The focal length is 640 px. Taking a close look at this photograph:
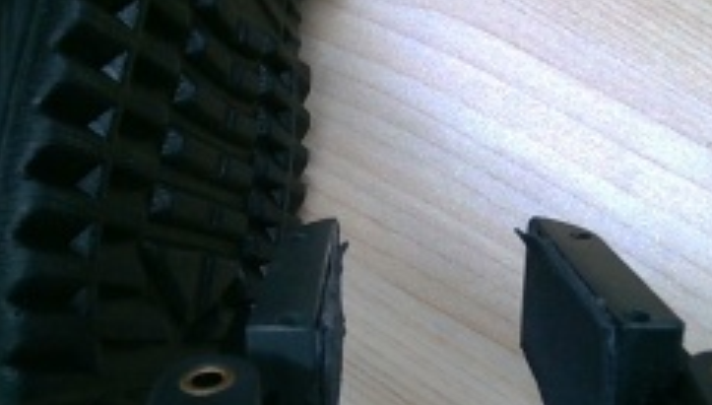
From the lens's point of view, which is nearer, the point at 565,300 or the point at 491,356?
the point at 565,300

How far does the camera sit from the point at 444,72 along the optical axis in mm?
183

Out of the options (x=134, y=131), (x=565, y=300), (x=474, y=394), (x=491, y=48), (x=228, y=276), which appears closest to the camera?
(x=565, y=300)

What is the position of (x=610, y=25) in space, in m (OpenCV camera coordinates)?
(0.073, -0.050, 0.182)

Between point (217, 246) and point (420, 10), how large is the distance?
9.7cm

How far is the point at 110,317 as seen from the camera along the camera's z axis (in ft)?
0.349

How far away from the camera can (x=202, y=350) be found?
13.4 cm

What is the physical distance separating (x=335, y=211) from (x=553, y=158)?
0.061 metres

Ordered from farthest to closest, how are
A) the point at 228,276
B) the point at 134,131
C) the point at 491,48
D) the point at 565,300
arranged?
the point at 491,48 → the point at 228,276 → the point at 134,131 → the point at 565,300

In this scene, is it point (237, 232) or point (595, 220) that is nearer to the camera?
point (237, 232)

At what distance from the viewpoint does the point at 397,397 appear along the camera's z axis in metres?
0.162

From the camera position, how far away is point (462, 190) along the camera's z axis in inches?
6.83

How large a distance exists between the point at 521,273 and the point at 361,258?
42 millimetres

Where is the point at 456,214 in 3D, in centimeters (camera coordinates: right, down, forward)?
(2.7, 0.3, 17.2)

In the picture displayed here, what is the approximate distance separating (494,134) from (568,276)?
9.8 cm

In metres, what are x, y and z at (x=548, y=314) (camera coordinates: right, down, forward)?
(0.028, 0.016, 0.091)

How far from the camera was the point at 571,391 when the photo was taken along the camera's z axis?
8.1 centimetres

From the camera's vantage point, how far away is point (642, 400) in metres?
0.070

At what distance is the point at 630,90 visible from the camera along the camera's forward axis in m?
0.176

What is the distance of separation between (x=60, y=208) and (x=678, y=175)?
149 millimetres

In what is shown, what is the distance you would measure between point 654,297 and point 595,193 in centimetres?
10.0

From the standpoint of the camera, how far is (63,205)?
9.4cm

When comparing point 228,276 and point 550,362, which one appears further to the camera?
point 228,276
